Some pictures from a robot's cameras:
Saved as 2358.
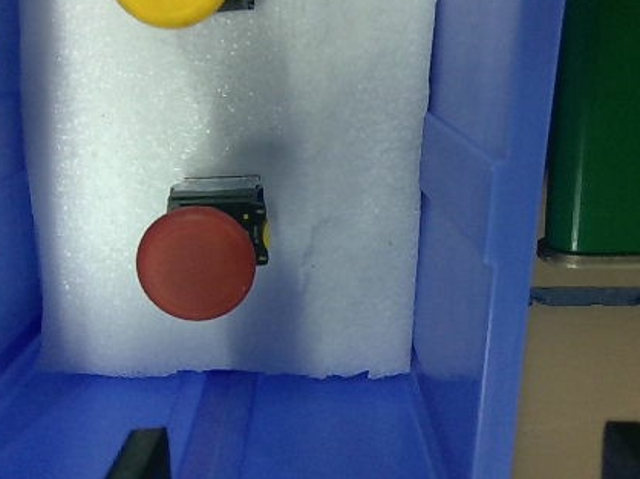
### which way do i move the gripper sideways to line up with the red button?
Left

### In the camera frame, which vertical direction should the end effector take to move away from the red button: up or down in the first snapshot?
Down

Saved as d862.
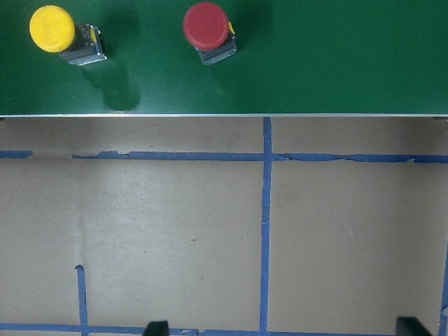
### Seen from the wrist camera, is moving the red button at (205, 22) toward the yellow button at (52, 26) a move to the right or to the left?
Left

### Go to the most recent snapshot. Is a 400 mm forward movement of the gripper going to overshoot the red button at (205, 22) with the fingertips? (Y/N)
Y

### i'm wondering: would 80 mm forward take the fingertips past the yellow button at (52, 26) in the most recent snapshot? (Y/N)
N

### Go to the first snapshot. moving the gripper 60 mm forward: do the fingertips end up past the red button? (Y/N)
N

